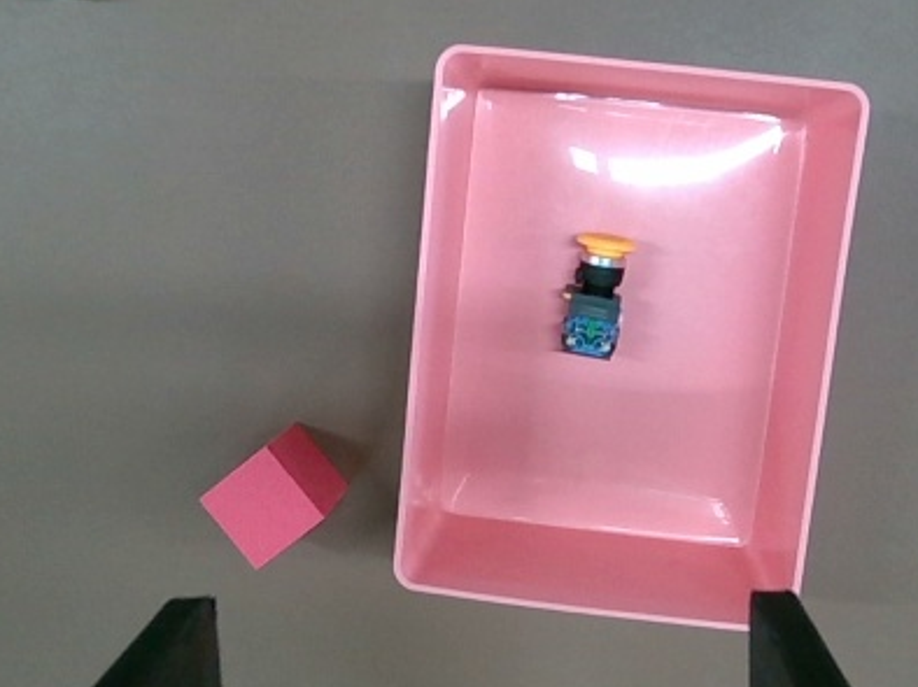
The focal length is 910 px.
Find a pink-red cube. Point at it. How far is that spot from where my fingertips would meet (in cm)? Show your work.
Where the fingertips would meet: pixel (484, 608), depth ≈ 16.4 cm
Pink-red cube: pixel (276, 497), depth ≈ 57.8 cm
Ahead = object depth - fingertip depth = 57.8 - 16.4 = 41.4 cm
Right of the fingertips ≈ -16.1 cm
Down from the fingertips ≈ 7.9 cm
Total distance = sqrt(ahead^2 + right^2 + down^2) = sqrt(41.4^2 + (-16.1)^2 + 7.9^2) = 45.1 cm
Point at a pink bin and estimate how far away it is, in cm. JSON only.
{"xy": [634, 485], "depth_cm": 62.6}
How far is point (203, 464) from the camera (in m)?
0.643
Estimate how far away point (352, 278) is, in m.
0.620
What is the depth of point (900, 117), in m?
0.585
